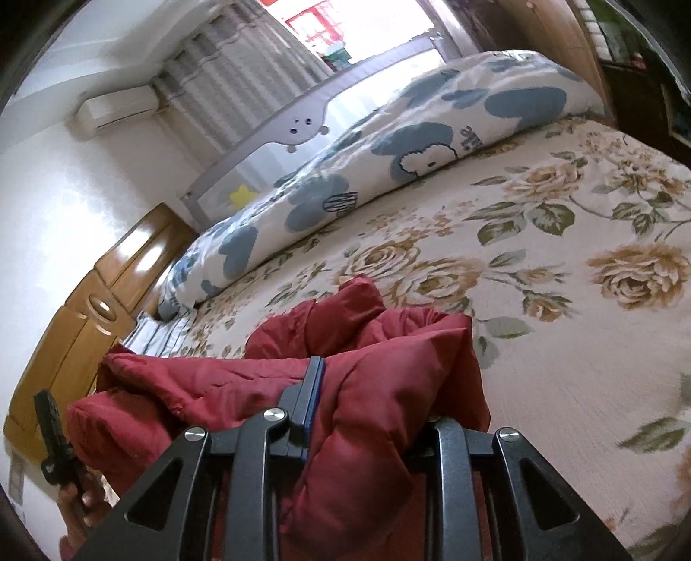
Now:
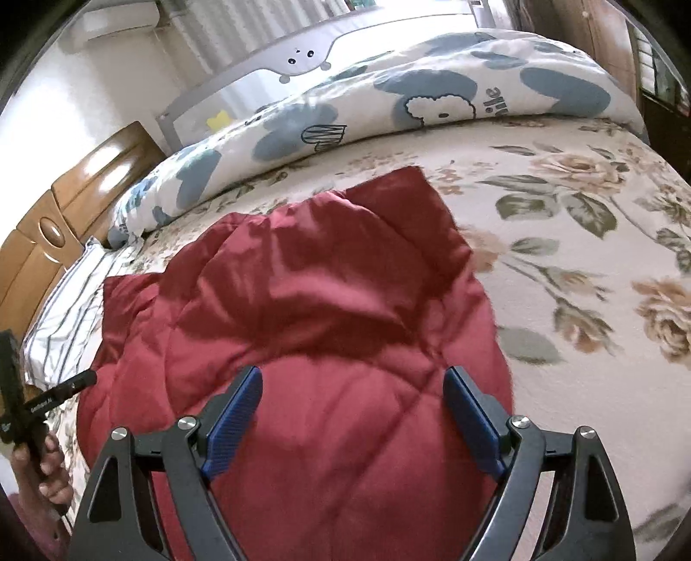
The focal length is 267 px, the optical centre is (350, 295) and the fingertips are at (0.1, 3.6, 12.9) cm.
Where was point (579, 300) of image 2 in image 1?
[541, 288]
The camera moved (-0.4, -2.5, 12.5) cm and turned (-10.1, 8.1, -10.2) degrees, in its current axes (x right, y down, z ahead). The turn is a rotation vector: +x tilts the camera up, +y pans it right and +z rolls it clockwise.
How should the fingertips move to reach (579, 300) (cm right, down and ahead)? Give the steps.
Same point in image 1: (541, 288)
Lens distortion: too large to triangulate
Depth ≈ 17.1 cm
Right of the camera ≈ 20.3 cm
Down from the camera ≈ 0.4 cm
From the fingertips = (right, down, depth) - fingertips = (20.3, 0.4, 17.1) - (0.1, 3.6, 12.9) = (20.2, -3.2, 4.2) cm
Between the fingers? no
